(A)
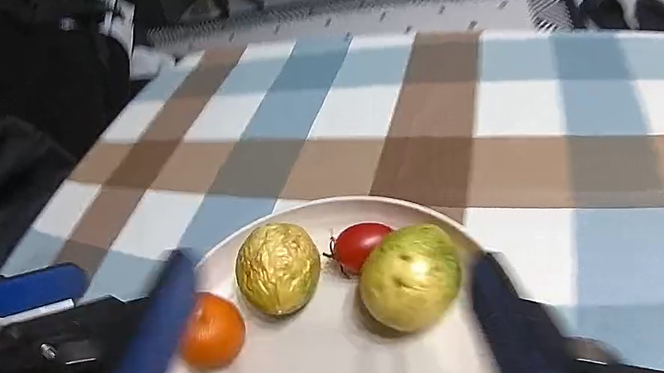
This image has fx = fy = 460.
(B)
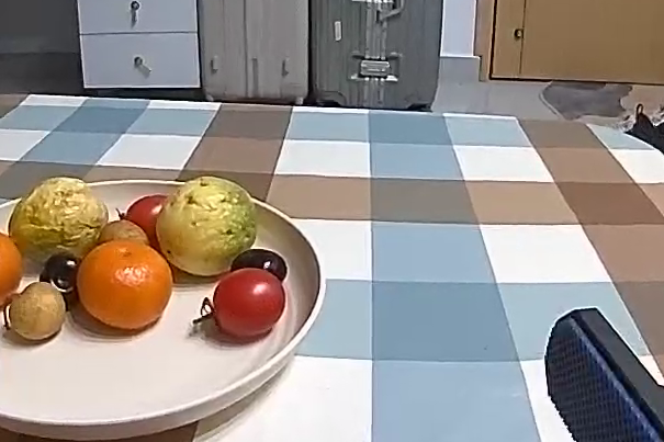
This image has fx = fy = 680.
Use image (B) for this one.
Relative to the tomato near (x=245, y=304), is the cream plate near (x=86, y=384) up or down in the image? Down
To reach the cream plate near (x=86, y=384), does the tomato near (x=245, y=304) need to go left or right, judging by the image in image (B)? Left
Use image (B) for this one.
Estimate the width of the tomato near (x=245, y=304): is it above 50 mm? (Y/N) N
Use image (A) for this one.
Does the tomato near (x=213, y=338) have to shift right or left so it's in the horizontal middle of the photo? Right
